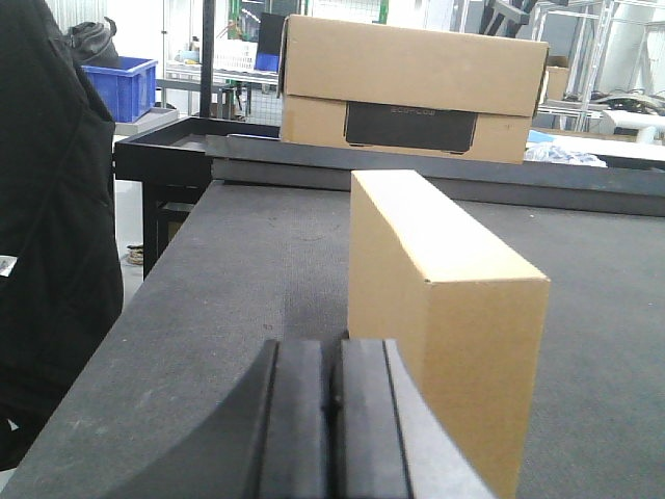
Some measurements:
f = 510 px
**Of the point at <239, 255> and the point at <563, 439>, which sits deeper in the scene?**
the point at <239, 255>

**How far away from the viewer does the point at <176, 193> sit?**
approximately 143.2 centimetres

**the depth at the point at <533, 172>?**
approximately 94.5 centimetres

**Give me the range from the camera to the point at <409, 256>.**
approximately 24.3 centimetres

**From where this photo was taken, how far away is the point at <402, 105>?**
approximately 92.0 centimetres

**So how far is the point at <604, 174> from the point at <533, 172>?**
approximately 13.1 centimetres

